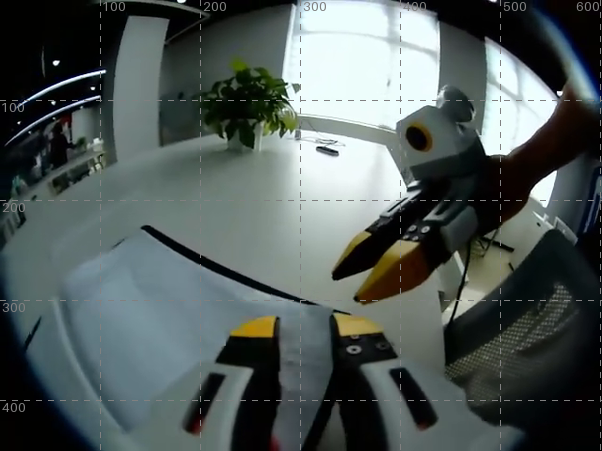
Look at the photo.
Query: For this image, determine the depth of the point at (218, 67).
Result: 76.5 inches
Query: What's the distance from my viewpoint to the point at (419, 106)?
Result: 63.1 inches
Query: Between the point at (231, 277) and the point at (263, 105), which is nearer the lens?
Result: the point at (231, 277)
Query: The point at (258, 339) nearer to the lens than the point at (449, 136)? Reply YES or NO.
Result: YES
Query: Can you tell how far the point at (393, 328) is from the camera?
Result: 6.0 inches
